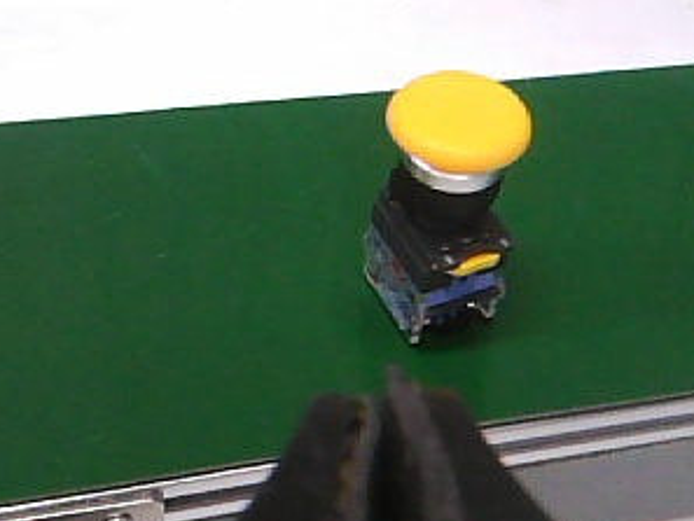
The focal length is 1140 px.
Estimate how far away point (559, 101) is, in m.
0.43
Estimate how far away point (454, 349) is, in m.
0.34
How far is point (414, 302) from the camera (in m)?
0.32
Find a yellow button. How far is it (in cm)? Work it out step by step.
Position in the image: (456, 124)
Edge pixels: (386, 123), (531, 123)
Apparent size = 531 - 386 = 145 px
Real size ≈ 3.7 cm
Depth = focal length * real size / apparent size = 1140 * 3.7 / 145 = 29.1 cm
